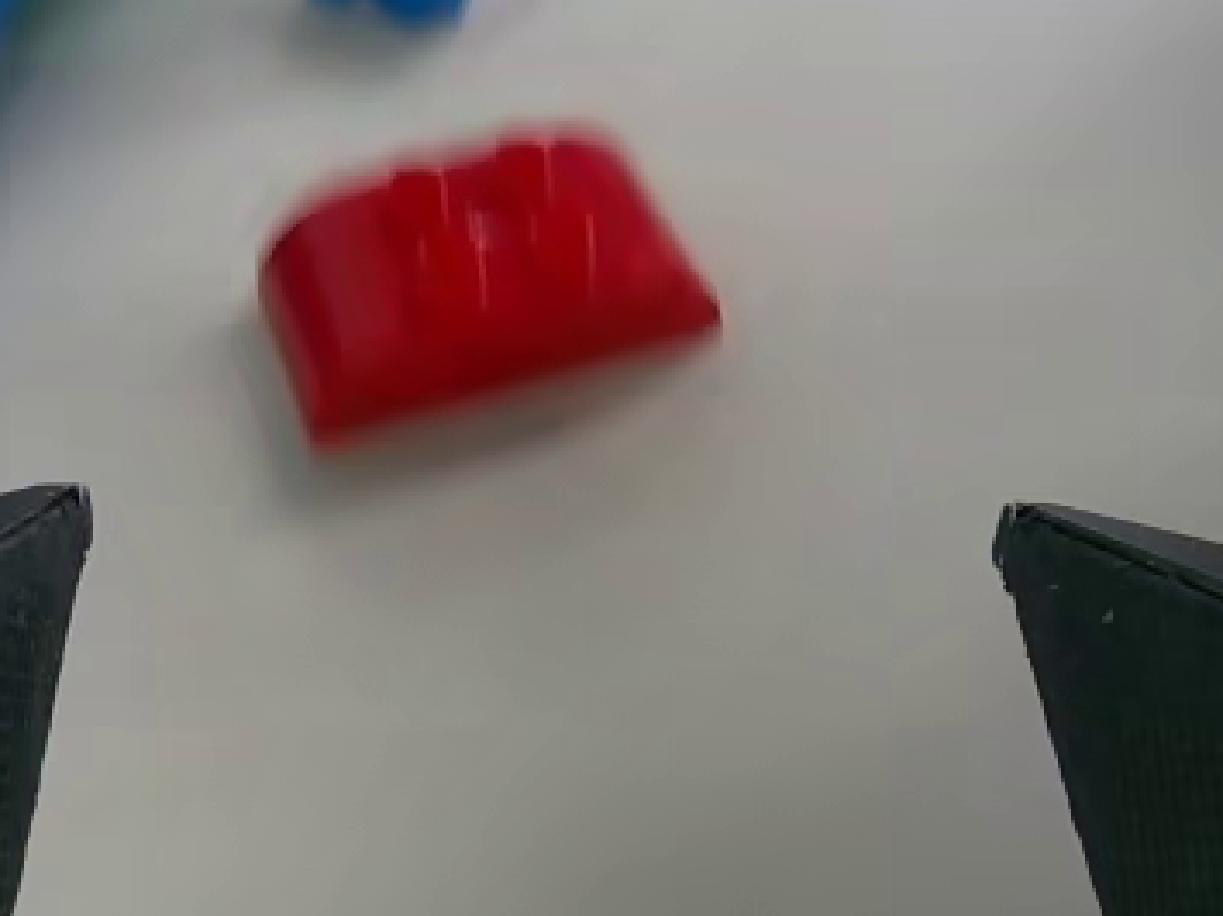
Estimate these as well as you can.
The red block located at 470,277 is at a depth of 19.1cm.
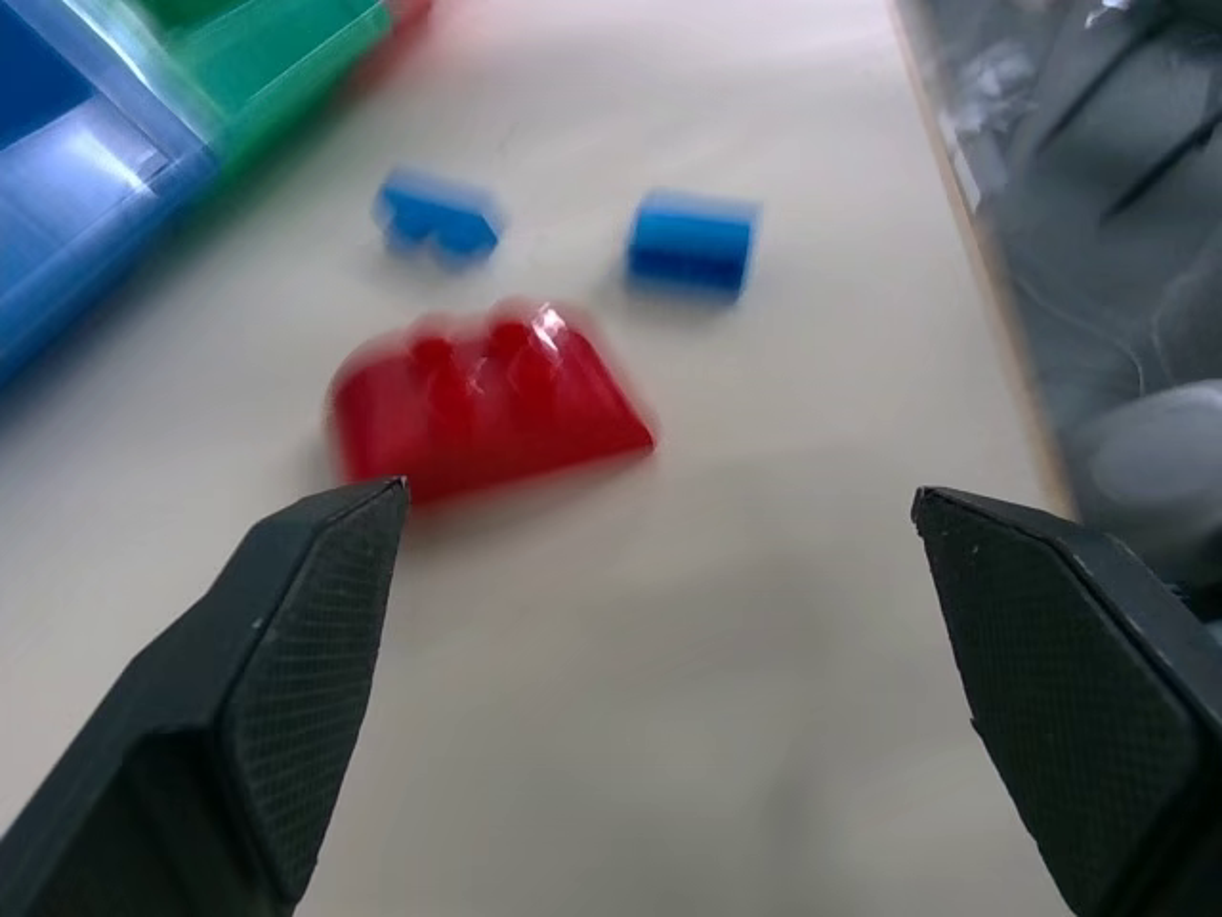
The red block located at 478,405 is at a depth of 14.4cm.
